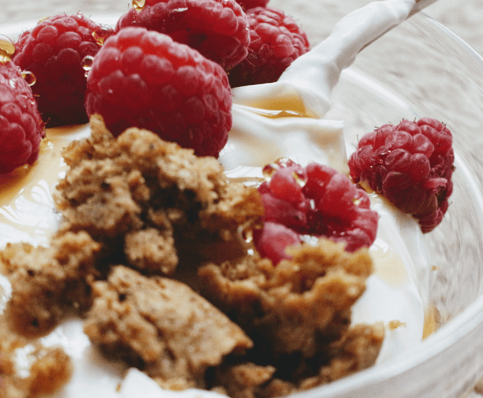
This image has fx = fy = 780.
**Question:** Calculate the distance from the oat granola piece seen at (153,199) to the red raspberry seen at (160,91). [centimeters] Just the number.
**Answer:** 1.6

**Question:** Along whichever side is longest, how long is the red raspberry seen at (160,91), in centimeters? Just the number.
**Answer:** 2.1

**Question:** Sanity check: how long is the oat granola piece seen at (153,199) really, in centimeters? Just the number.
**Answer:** 2.5

